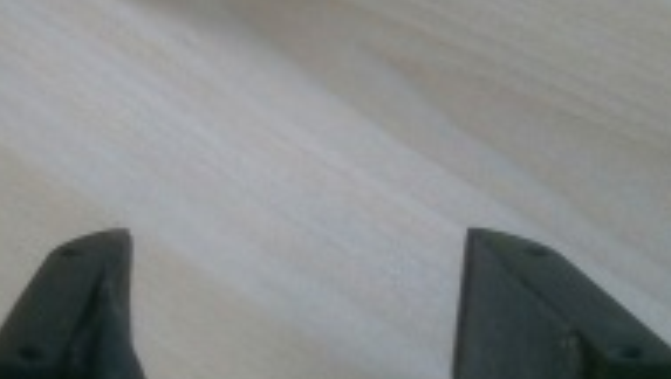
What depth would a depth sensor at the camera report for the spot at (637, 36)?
~172mm
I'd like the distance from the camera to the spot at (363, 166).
~164mm
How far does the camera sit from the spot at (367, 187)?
~162mm
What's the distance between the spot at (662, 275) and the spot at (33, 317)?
~121mm
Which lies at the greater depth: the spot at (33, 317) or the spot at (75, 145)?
the spot at (75, 145)
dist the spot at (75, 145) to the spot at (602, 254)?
~113mm
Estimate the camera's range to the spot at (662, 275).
~153mm
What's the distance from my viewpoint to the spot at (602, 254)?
~155mm
